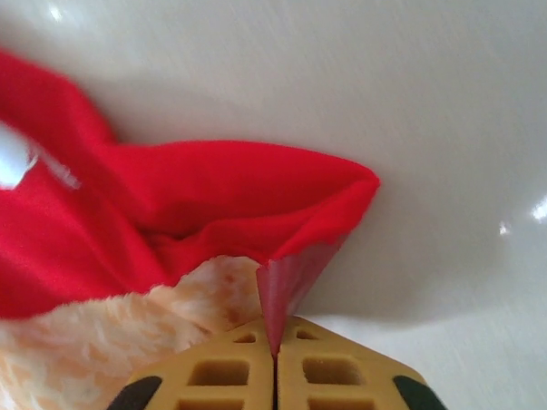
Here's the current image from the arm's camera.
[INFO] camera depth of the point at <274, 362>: 70 mm
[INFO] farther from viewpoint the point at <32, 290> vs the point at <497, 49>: the point at <32, 290>
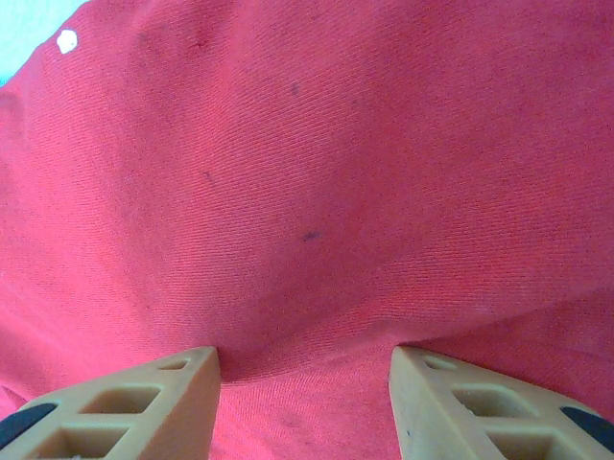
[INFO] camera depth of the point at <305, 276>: 84 mm
